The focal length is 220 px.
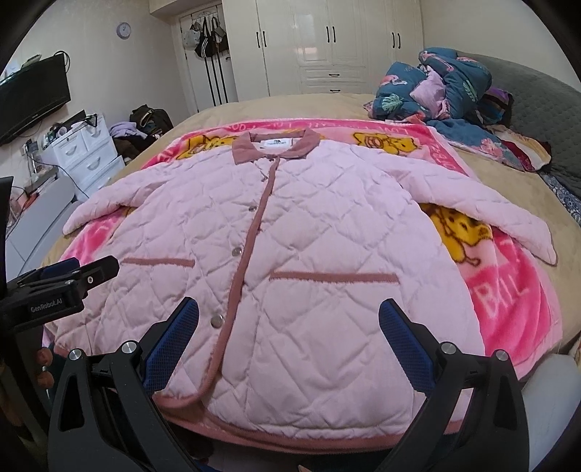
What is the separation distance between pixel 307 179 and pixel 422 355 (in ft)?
1.254

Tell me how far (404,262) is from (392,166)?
24.2cm

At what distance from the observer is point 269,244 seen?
28.9cm

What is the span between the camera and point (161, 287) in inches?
9.43

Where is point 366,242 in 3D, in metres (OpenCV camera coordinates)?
(0.097, 0.005, 0.270)

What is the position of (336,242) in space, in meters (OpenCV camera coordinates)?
(0.060, 0.005, 0.277)

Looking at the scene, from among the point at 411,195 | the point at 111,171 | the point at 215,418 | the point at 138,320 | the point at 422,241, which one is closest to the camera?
the point at 215,418

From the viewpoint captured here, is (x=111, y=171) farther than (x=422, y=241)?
Yes

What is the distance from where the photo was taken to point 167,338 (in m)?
0.075

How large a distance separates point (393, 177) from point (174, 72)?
3.580 m

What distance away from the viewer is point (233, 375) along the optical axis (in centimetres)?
17.3

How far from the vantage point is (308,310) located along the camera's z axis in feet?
0.675

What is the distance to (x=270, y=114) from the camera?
1.020 m

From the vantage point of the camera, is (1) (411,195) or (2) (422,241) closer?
(2) (422,241)

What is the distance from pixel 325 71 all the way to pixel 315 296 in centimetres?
276.4

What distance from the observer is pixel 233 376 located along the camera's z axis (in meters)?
0.173

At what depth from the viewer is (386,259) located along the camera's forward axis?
24.3cm
